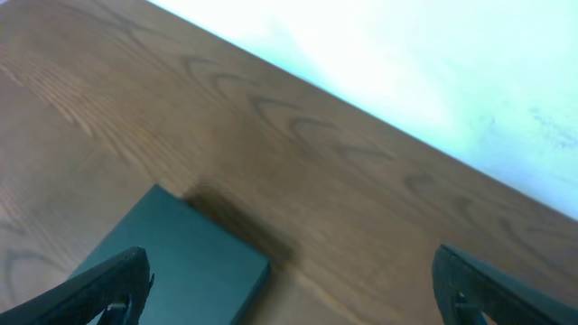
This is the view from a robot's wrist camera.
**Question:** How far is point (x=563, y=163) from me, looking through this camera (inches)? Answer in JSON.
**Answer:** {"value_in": 18.0}

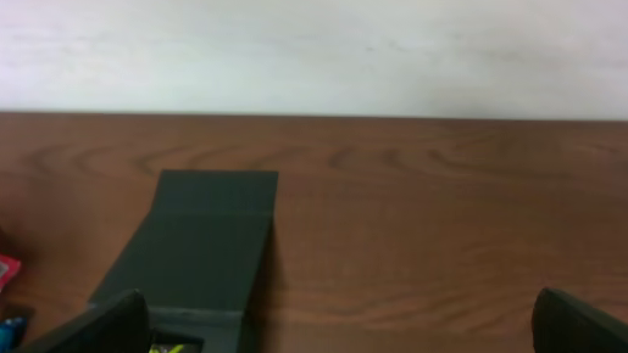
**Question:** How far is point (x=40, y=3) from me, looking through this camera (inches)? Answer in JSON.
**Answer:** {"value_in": 23.7}

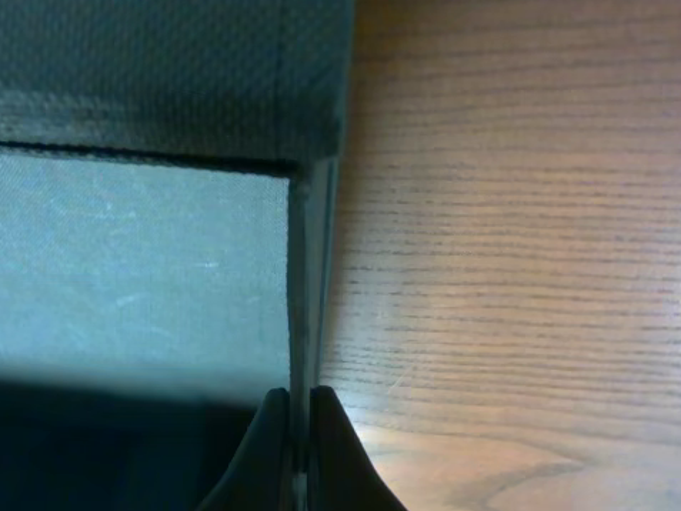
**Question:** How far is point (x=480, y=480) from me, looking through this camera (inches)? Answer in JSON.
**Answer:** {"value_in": 8.7}

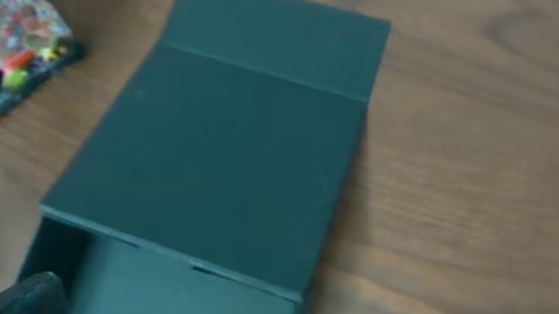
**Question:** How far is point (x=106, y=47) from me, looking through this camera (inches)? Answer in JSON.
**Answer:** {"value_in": 19.5}

